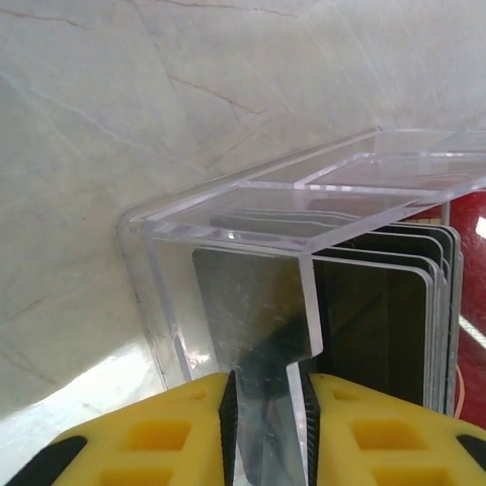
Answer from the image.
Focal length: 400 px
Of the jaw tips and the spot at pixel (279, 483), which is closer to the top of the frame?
The jaw tips are closer to the top edge than the spot at pixel (279, 483).
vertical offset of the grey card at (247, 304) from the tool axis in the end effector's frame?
Just 2.8 centimeters up.
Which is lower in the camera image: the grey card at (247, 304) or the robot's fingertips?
In the camera image, the robot's fingertips appear lower than the grey card at (247, 304).
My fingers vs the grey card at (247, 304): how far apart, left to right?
Maybe 0.4 centimeters to the left.
